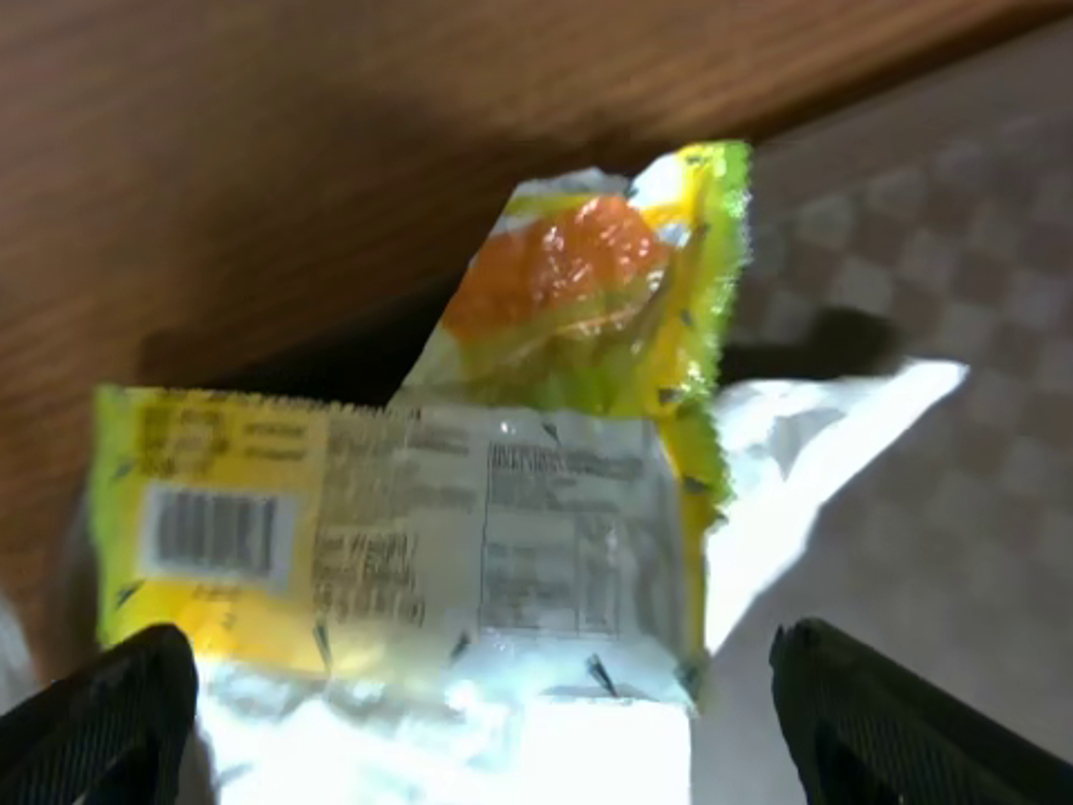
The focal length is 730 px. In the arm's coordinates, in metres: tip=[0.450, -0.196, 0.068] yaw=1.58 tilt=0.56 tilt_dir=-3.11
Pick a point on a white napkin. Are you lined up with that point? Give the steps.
White napkin: at (814, 448)
Where the gripper would land: (484, 610)
Gap right in the image ≈ 0.065 m
Gap up in the image ≈ 0.030 m
Image right, in the arm's axes = (cos(yaw), sin(yaw)) = (cos(1.58), sin(1.58)) = (-0.009, 1.000)
Image up, in the arm's axes = (-sin(yaw), cos(yaw)) = (-1.000, -0.009)
Move = gap right * image right + gap up * image up = 0.065 * (-0.009, 1.000) + 0.030 * (-1.000, -0.009) = (-0.031, 0.065) m
New position = tip + move = (0.450, -0.196) + (-0.031, 0.065) = (0.419, -0.131) m
Length of the move = sqrt((-0.031)^2 + 0.065^2) = 0.072 m
Lined up (within 0.02 m)? 0.072 >= 0.02, so no
